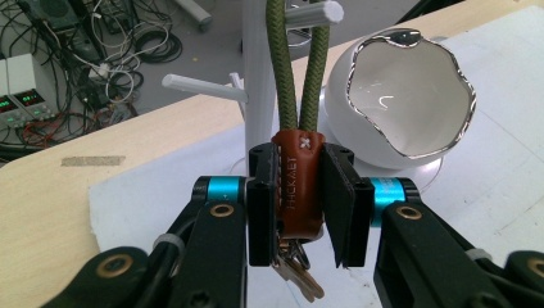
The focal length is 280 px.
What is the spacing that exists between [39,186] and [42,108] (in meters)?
0.98

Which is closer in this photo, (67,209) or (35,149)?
(67,209)

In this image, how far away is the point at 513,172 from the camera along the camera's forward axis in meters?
0.32

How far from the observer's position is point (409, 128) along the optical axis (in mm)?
307

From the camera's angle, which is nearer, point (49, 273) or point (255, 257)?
point (255, 257)

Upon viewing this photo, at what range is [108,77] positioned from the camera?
46.78 inches

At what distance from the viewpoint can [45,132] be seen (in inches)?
40.89

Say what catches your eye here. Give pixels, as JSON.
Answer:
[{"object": "peg", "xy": [311, 14]}]

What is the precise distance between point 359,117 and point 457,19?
1.456ft

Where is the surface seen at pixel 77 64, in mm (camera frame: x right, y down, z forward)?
(-832, -382, 1181)

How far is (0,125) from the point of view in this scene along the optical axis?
1.01 meters

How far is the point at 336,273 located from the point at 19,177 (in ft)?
1.15

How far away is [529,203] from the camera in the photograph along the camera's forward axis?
11.83 inches

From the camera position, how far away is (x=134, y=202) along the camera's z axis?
274 millimetres

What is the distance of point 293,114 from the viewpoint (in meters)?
0.11

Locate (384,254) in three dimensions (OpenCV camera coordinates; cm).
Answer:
(3.0, 2.7, 7.3)

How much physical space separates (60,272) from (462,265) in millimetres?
318

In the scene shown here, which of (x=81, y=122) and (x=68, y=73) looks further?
(x=68, y=73)
